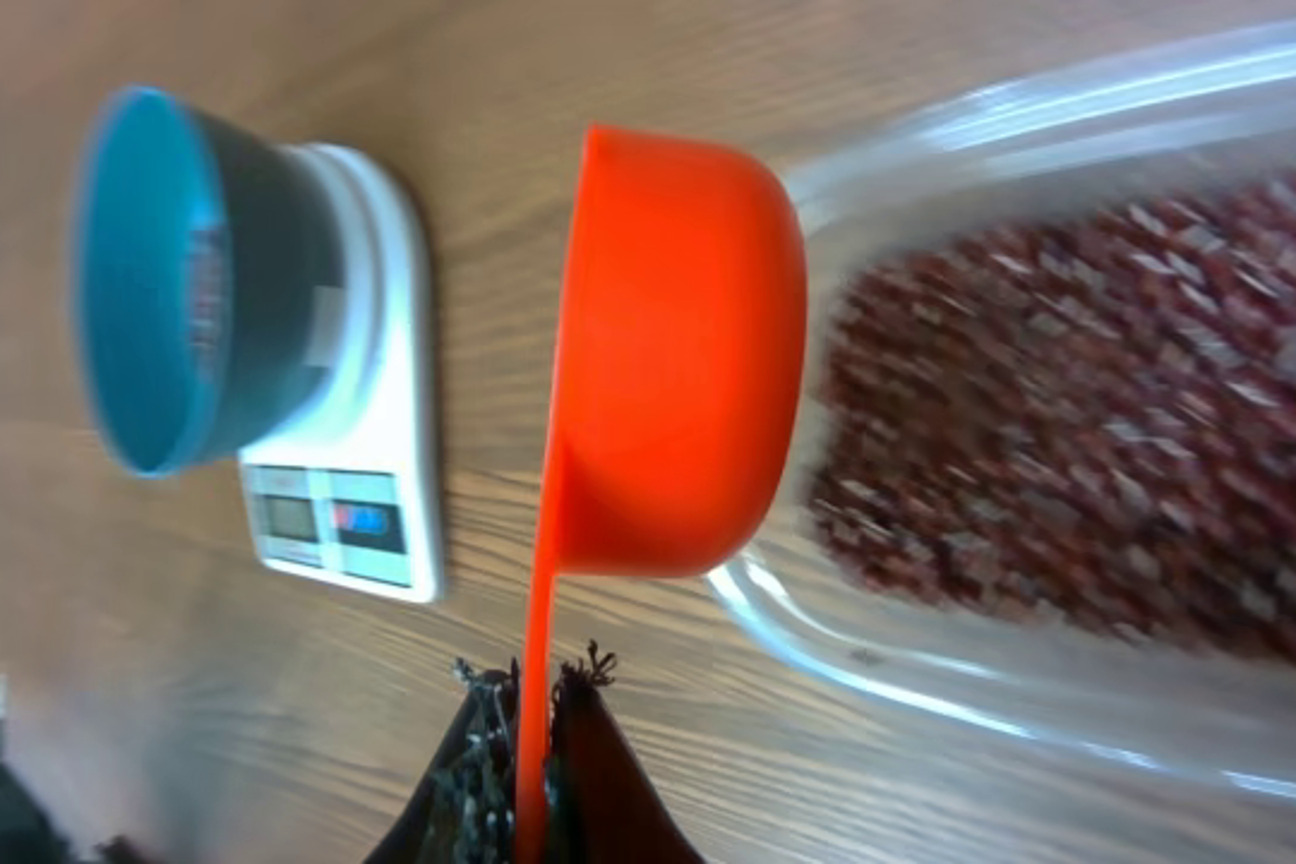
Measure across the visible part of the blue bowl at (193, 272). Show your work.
Physical size ≈ 13.4 cm
Edge pixels: (207, 116), (207, 459)
Size in the image = 459 − 116 = 343 px
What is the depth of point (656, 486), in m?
0.101
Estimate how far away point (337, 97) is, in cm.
40.7
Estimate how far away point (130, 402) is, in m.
0.388
